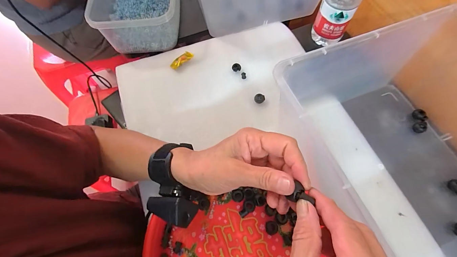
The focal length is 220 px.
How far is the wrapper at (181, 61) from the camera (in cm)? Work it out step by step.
Edge pixels: (171, 67), (191, 53)
Actual size ≈ 5.1 cm
Size in the image = sqrt((191 - 171)^2 + (67 - 53)^2) = 24 px
Distance = focal length * actual size / size in the image = 220 * 5.1 / 24 = 46.8 cm
